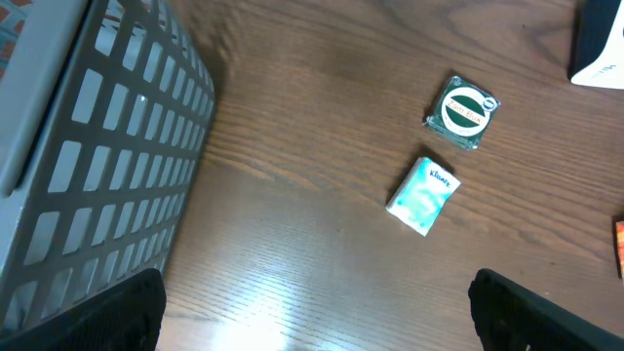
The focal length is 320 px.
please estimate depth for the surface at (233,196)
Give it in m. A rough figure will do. 0.38 meters
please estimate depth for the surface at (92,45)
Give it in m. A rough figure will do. 0.15 meters
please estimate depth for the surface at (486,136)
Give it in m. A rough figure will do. 0.38 meters
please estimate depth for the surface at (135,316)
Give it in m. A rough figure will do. 0.08 meters
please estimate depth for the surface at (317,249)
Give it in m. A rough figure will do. 0.38 meters
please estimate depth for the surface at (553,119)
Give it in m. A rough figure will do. 0.38 meters
